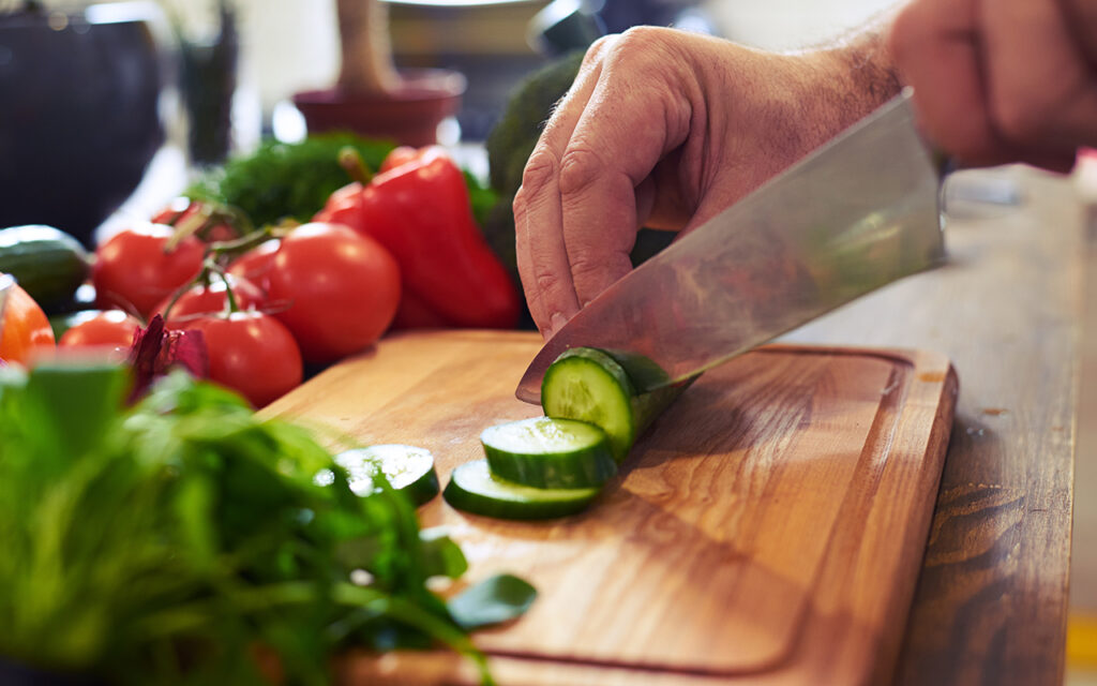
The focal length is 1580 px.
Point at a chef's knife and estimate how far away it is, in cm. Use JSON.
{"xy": [776, 257], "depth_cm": 57.8}
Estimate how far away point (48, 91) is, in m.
0.81
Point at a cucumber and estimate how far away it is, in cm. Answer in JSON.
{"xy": [510, 495], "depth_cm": 55.3}
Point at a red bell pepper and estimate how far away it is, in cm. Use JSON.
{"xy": [431, 243], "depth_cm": 79.1}
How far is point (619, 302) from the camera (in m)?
0.61
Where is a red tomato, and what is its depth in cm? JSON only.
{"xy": [334, 289], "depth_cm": 71.8}
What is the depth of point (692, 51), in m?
0.65
